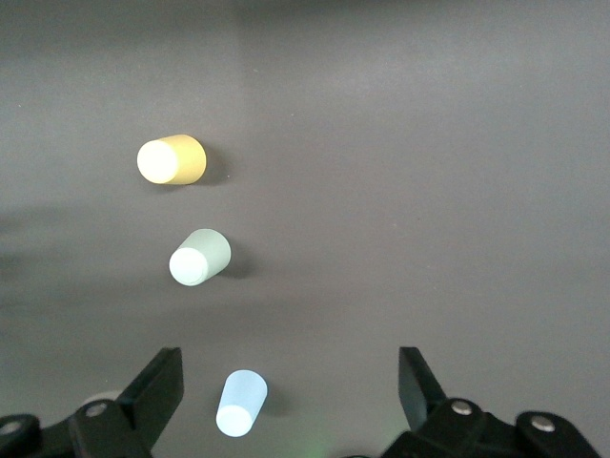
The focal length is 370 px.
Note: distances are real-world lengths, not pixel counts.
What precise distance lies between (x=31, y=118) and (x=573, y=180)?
826 millimetres

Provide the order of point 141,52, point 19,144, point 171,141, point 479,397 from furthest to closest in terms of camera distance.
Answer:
point 479,397 > point 19,144 > point 141,52 > point 171,141

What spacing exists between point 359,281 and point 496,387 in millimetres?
302

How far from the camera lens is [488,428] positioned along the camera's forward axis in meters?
0.099

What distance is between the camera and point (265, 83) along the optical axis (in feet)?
1.750

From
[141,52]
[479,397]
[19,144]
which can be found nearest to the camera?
[141,52]

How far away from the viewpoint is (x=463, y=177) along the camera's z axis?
548 mm

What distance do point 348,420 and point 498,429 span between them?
0.622m

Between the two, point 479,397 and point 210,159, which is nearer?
point 210,159

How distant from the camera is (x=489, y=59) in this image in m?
0.509

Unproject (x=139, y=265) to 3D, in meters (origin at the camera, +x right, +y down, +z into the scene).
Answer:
(-0.280, 0.059, 0.612)

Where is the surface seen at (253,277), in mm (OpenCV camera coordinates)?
(-89, 76, 605)

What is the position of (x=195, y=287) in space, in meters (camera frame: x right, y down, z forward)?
(-0.187, 0.095, 0.615)

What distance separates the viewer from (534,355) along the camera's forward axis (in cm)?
60.6

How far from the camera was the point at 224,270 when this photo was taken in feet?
1.985

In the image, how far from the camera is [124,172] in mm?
577

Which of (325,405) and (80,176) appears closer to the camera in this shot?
(80,176)

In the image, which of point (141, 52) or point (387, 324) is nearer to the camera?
point (141, 52)

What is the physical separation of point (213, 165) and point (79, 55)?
0.252 m

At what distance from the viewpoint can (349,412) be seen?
2.138 ft

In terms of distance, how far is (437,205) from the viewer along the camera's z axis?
56.0cm

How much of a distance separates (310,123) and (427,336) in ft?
1.283

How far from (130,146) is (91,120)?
0.229 feet
